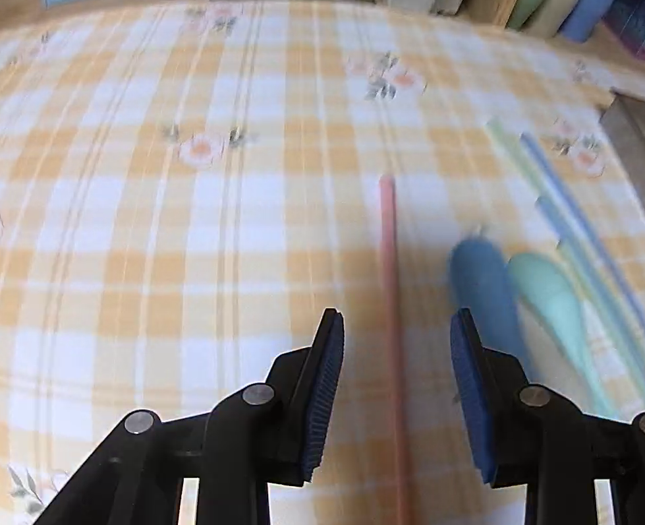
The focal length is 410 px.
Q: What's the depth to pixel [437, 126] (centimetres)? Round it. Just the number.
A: 28
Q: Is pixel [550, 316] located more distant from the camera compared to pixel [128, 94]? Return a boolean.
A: false
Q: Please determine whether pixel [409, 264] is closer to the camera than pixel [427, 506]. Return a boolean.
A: false
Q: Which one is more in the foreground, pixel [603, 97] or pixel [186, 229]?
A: pixel [186, 229]
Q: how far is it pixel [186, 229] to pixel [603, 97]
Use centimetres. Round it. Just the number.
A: 44
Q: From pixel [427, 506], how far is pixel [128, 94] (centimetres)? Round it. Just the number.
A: 33
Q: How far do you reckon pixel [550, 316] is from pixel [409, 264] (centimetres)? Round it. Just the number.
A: 9
